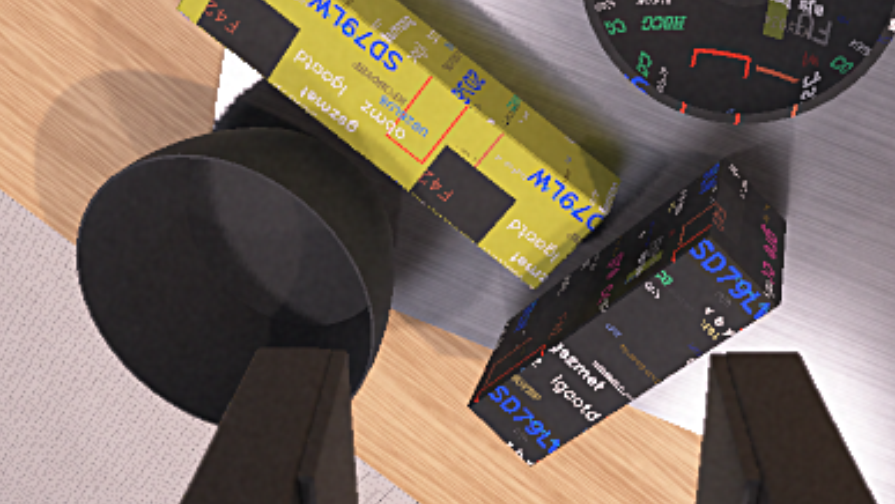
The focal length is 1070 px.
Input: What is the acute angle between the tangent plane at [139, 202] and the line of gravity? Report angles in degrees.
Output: 15
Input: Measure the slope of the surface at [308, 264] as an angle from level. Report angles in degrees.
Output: 0
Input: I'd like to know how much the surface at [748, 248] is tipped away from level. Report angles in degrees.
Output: 90
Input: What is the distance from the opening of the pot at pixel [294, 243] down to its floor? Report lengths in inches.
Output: 2.2
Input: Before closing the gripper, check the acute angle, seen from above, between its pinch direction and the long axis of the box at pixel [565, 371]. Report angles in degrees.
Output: 46
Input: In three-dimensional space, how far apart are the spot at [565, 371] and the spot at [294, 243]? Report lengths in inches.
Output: 5.4
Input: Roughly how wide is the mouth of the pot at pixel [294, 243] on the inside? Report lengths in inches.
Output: 4.7
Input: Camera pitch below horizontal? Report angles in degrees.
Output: 55
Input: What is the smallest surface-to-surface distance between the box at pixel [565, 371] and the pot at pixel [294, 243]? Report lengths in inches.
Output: 1.5
